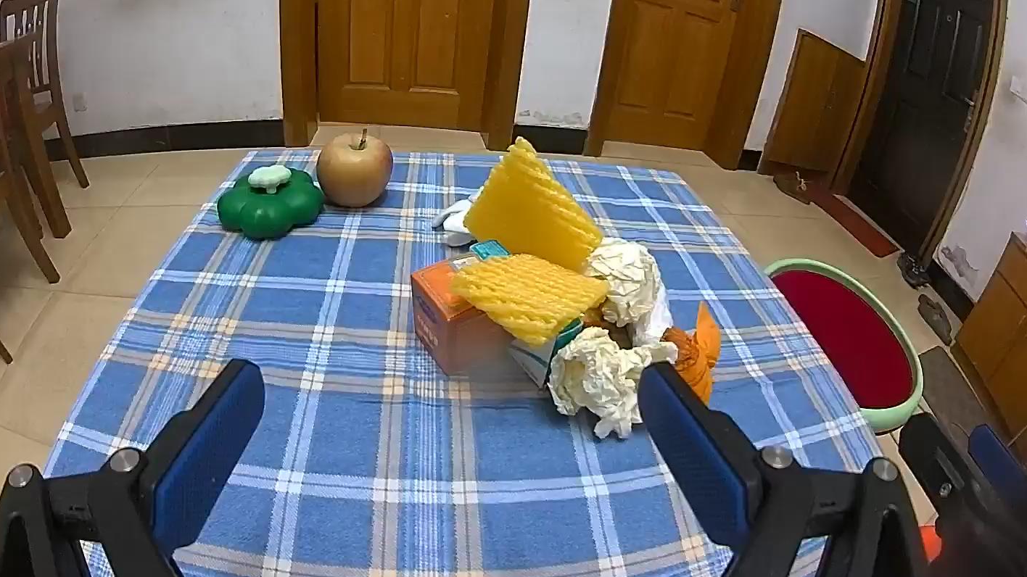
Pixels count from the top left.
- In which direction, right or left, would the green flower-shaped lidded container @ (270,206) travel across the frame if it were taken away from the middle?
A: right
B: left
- B
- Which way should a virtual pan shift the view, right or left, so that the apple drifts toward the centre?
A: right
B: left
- B
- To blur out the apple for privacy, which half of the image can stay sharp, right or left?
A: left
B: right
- B
